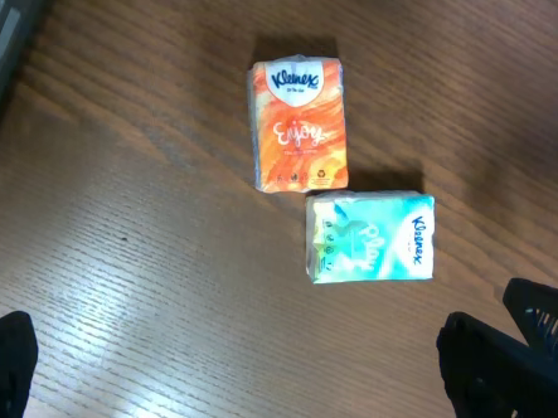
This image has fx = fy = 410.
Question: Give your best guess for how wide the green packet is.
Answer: 5.1 cm

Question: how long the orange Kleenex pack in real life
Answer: 7.6 cm

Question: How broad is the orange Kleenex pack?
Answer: 5.4 cm

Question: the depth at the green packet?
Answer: 23.7 cm

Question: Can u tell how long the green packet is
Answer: 7.3 cm

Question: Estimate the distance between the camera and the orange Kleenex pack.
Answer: 22.9 cm

